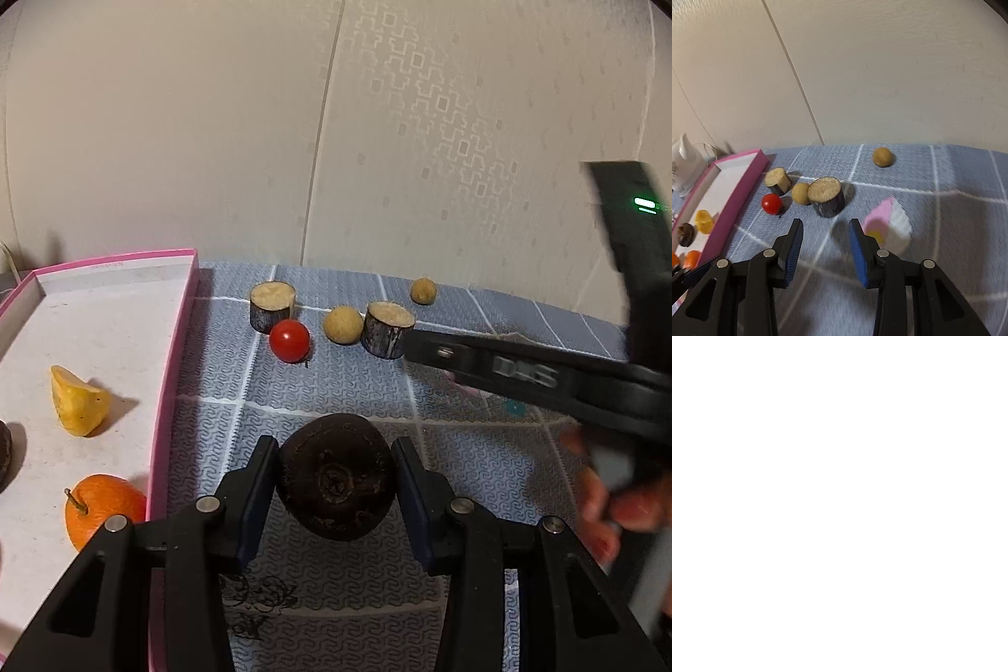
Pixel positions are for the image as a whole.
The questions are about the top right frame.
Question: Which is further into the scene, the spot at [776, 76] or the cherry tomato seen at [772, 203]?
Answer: The spot at [776, 76].

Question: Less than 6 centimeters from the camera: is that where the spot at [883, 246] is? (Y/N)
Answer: N.

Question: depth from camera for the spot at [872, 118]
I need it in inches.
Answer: ~8.6 inches.

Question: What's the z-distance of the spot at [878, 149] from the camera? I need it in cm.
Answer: ~19.1 centimeters.

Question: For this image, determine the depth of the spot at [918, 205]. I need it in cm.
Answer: ~14.5 centimeters.

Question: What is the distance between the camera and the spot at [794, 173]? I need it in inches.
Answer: ~9.2 inches.

